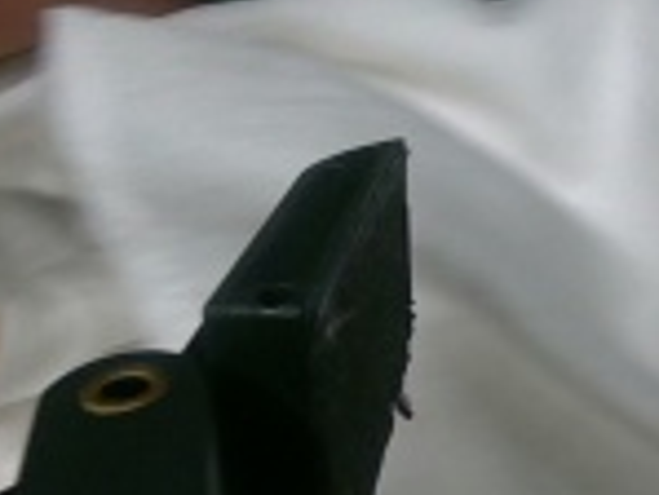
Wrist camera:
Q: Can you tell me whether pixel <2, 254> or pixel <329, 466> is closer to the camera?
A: pixel <329, 466>
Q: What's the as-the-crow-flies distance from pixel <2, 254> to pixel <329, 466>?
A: roughly 7.2 inches
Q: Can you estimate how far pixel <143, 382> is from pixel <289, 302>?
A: roughly 0.5 inches
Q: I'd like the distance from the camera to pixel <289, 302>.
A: roughly 3.0 inches
